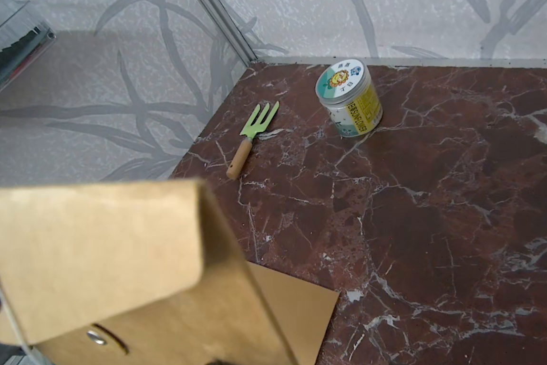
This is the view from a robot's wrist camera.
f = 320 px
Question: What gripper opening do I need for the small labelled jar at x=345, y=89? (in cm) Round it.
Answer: 8

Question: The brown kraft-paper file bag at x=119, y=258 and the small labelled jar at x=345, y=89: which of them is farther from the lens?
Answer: small labelled jar

